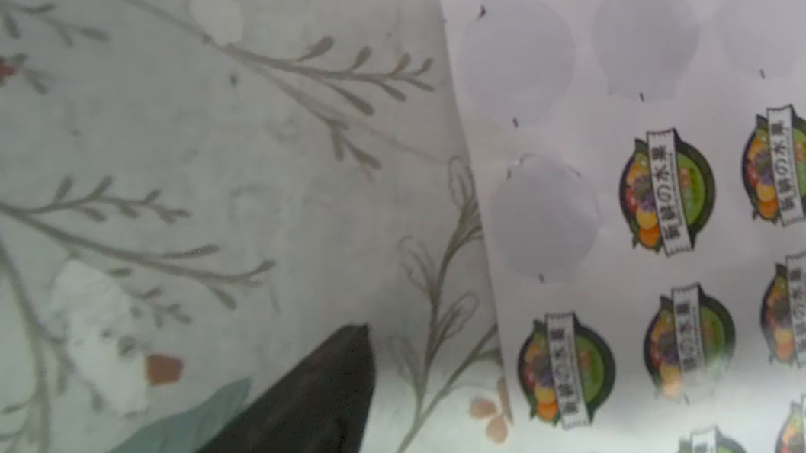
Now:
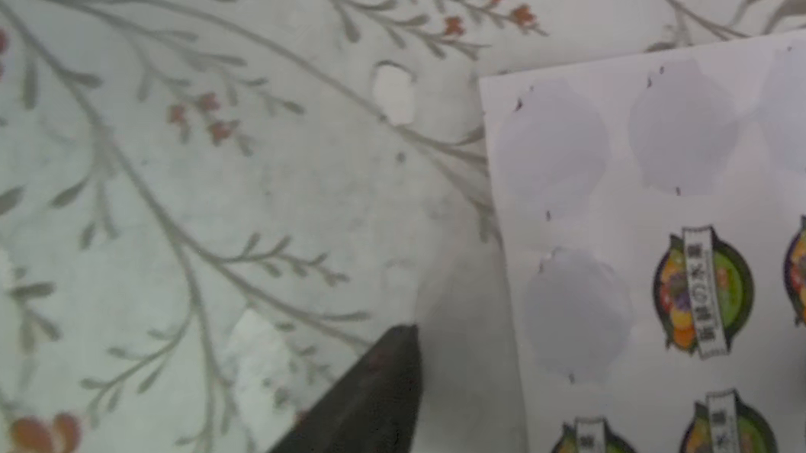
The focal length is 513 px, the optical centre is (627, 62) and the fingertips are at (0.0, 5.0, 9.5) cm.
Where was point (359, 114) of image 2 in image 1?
[177, 36]
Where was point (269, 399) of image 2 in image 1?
[112, 349]
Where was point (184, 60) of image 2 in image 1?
out of view
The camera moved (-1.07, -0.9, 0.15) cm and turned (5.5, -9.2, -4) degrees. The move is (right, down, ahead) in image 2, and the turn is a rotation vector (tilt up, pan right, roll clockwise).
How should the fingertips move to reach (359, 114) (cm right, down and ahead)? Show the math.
Same point in image 1: (177, 36)
Lens distortion: small, but non-square pixels can throw off triangulation
Estimated depth: about 9.4 cm
Right of the camera = (x - centre x) * depth / focal length = (359 - 627) * 9.4 / 513 = -4.9 cm
Down from the camera = (y - centre y) * depth / focal length = (114 - 62) * 9.4 / 513 = 1.0 cm
Offset = (right, down, depth) - fingertips = (-4.9, 1.0, 9.4) - (0.0, 5.0, 9.5) = (-4.9, -4.0, -0.1) cm
Between the fingers? no
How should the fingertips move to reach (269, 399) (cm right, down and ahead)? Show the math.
Same point in image 1: (112, 349)
Lens distortion: small, but non-square pixels can throw off triangulation
Estimated depth: about 9.4 cm
Right of the camera: about -6.6 cm
Down from the camera: about 5.8 cm
Offset = (right, down, depth) - fingertips = (-6.6, 5.8, 9.4) - (0.0, 5.0, 9.5) = (-6.6, 0.8, -0.1) cm
Between the fingers? no
